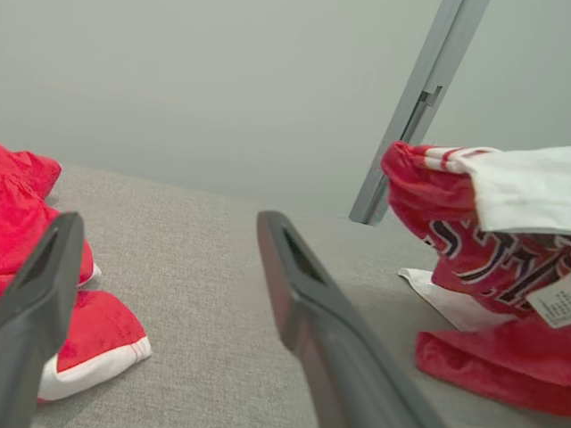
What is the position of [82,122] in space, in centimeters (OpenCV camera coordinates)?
(-33.3, -14.9, 67.4)

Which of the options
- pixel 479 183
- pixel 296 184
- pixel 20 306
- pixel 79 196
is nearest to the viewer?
pixel 20 306

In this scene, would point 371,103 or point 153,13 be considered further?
point 371,103

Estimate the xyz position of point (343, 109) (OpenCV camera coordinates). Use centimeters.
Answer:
(9.2, -17.0, 74.0)

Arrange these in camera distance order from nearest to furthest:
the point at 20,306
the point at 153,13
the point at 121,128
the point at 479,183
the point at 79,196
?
the point at 20,306 → the point at 479,183 → the point at 79,196 → the point at 153,13 → the point at 121,128

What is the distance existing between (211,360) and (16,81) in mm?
601

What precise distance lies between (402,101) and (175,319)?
0.588 metres

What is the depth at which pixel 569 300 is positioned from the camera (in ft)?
0.940

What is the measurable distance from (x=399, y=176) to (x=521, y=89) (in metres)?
0.604

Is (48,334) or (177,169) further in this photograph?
(177,169)

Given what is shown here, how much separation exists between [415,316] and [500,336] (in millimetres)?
69

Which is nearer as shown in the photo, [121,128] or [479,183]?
[479,183]

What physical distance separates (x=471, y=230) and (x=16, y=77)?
2.171ft

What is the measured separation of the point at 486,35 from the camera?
731 mm

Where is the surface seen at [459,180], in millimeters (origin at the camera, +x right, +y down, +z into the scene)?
(96, -20, 278)

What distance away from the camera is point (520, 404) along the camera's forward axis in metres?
0.321

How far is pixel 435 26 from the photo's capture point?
2.302 feet

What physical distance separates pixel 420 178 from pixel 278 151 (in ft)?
1.583

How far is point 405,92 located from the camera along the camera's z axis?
2.441 feet

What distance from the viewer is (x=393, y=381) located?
0.236 ft

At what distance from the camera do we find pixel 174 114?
69.5 cm

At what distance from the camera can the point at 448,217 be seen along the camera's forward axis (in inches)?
11.53

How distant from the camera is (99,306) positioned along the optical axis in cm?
24.8
